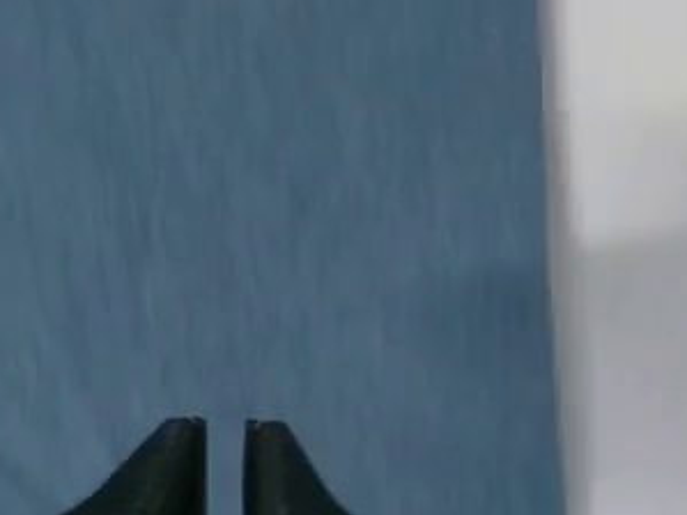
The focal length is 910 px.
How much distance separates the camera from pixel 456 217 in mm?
223

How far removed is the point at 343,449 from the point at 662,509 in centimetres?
7.9

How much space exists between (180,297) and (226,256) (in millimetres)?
17

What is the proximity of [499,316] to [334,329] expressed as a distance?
0.041m

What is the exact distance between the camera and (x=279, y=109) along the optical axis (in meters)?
0.230

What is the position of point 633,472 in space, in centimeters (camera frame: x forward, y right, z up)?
(22.2, 7.0, -5.2)

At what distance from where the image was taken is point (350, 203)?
0.228 meters

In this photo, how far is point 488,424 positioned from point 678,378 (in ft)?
0.149

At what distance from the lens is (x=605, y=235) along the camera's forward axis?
219mm

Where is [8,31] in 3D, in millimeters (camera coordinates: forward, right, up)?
(245, -92, 62)

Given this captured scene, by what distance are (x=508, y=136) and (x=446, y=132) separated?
1.5 cm

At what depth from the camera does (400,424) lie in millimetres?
230

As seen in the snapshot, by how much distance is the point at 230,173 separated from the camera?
0.768 feet

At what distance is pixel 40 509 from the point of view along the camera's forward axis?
0.255 meters

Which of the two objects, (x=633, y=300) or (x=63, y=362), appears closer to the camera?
(x=633, y=300)

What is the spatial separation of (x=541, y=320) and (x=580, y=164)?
0.124 feet

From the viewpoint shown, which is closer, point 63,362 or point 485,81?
point 485,81

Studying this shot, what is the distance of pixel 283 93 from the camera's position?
0.754 feet

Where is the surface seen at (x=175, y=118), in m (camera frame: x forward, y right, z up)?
(0.236, -0.044, 0.036)

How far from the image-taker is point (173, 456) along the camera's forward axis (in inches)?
4.84
